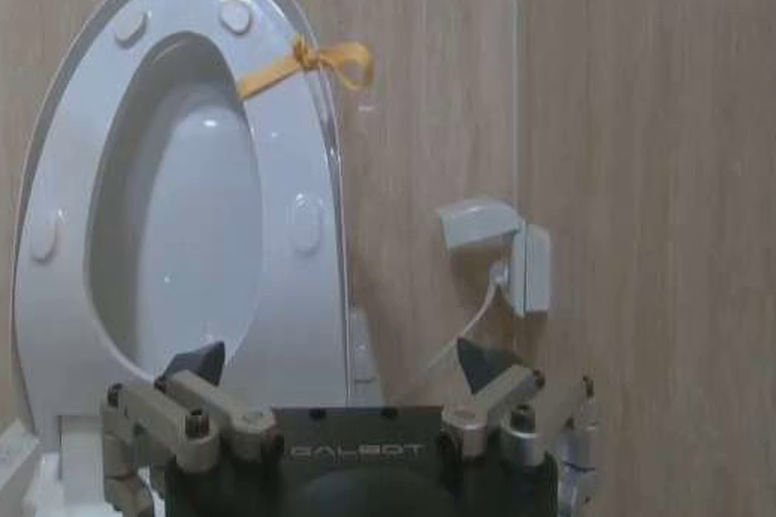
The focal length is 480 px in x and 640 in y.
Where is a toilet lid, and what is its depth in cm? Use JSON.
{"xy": [178, 218], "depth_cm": 56.4}
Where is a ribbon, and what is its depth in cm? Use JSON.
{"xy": [338, 57], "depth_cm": 47.5}
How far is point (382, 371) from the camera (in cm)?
82.1
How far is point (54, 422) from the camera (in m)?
0.521
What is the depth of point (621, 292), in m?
0.501
